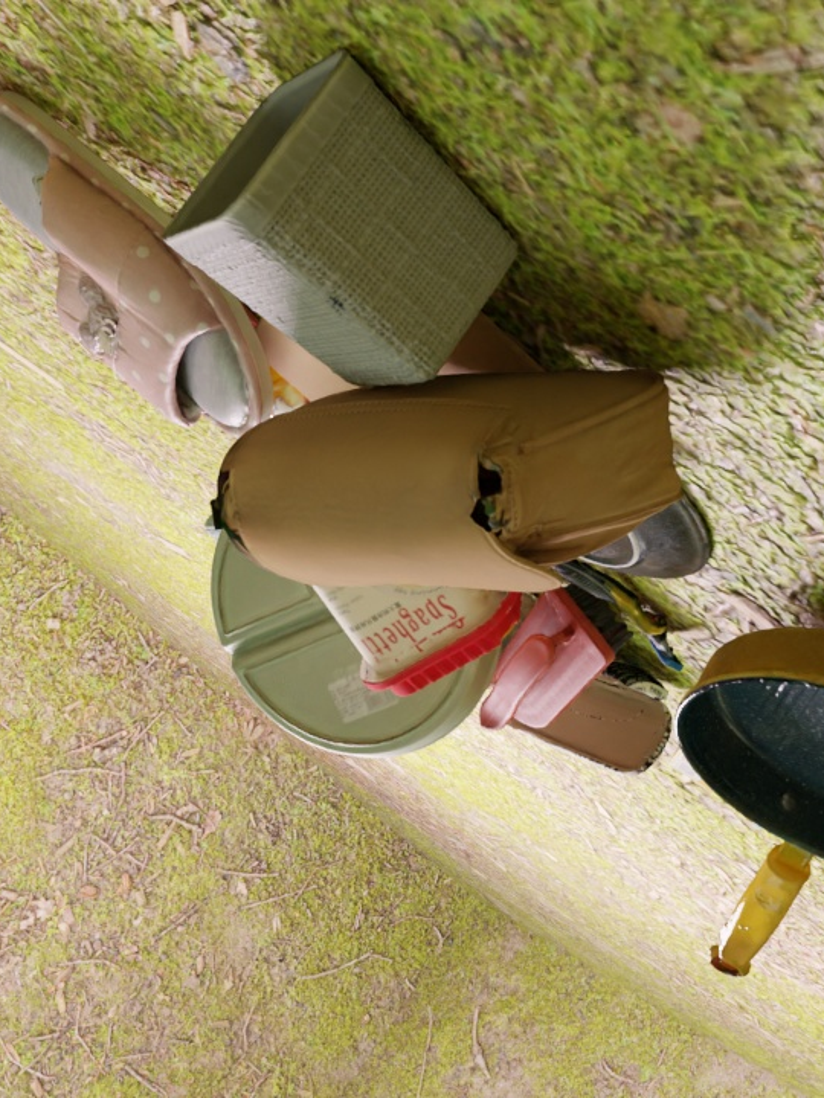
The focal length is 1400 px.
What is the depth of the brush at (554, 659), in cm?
95.1
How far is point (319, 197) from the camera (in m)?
0.556
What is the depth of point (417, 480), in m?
0.590
